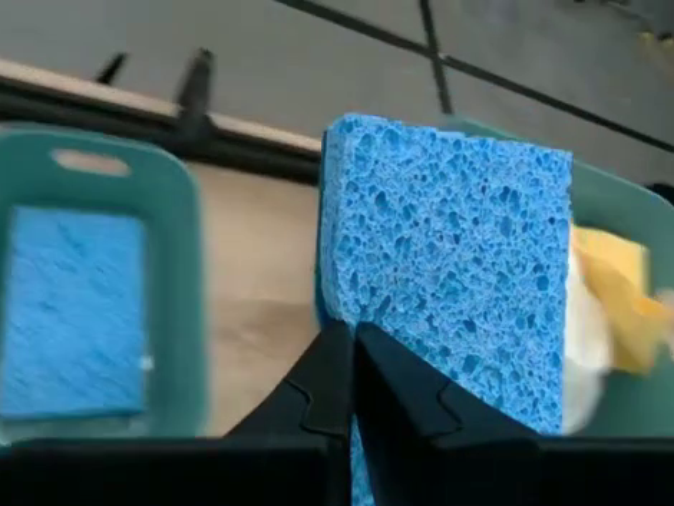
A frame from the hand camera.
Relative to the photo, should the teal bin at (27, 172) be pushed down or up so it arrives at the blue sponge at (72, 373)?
down
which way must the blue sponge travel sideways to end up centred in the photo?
right
